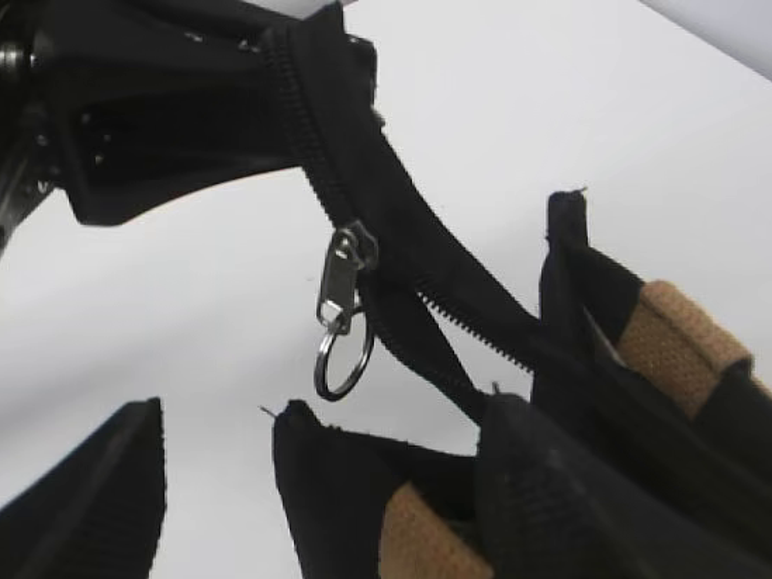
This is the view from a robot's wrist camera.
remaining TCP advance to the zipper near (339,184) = 52 mm
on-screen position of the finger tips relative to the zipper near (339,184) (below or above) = below
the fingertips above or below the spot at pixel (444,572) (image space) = above
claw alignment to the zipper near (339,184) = right by 5 mm / up by 36 mm
